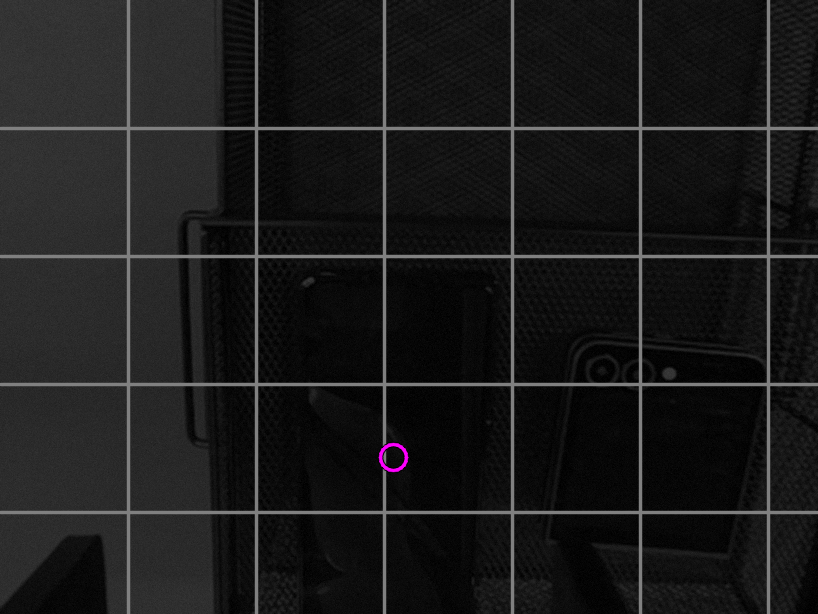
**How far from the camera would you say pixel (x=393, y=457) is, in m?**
About 0.287 m

